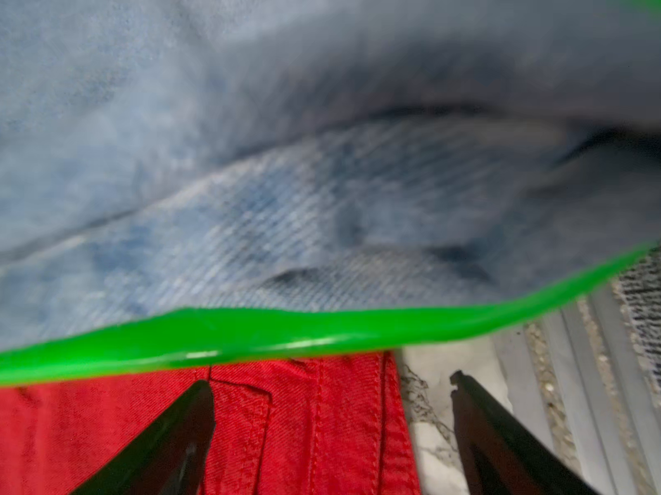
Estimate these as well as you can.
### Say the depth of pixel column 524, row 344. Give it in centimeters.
~12.7 centimeters.

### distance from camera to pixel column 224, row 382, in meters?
~0.156 meters.

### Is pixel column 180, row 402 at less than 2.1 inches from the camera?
No.

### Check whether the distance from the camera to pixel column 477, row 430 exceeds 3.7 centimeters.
Yes.

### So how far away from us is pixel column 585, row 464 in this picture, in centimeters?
~12.4 centimeters.

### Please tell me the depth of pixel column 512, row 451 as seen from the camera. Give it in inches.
~2.6 inches.

